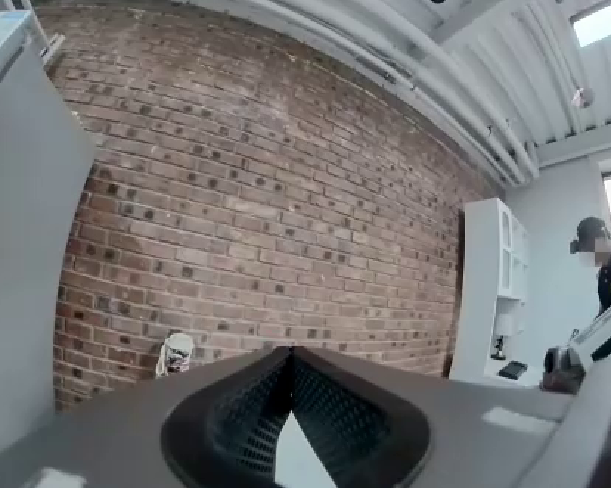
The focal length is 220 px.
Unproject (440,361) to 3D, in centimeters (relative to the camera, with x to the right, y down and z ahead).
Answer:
(93.0, 79.7, 131.3)

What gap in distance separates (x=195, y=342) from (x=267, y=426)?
2.548 ft

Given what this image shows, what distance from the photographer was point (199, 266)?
73.6 centimetres

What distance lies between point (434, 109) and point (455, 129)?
0.384 m

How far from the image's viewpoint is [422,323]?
1236 millimetres

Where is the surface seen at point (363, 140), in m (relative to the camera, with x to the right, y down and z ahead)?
(0.320, -0.555, 1.132)

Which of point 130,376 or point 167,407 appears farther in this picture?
point 130,376

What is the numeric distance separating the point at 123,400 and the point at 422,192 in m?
1.549

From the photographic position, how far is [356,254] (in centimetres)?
104.0

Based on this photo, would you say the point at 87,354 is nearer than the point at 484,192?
Yes

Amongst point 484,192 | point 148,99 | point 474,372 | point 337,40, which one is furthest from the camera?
point 484,192

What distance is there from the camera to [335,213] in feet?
3.299

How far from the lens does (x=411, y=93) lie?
1.313 m

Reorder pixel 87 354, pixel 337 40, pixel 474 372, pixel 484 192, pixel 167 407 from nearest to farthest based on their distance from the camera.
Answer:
pixel 167 407, pixel 87 354, pixel 337 40, pixel 474 372, pixel 484 192

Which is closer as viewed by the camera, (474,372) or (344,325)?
(344,325)

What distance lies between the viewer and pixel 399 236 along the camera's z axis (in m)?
1.182

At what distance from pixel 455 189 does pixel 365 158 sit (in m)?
0.922

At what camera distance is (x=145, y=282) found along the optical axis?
647 millimetres

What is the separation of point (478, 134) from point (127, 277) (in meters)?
2.444

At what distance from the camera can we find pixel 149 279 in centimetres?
65.5

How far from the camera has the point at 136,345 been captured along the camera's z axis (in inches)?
24.04

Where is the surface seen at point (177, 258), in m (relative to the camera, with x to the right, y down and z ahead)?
(-0.443, 0.052, 0.704)

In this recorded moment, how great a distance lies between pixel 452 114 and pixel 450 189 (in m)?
0.562
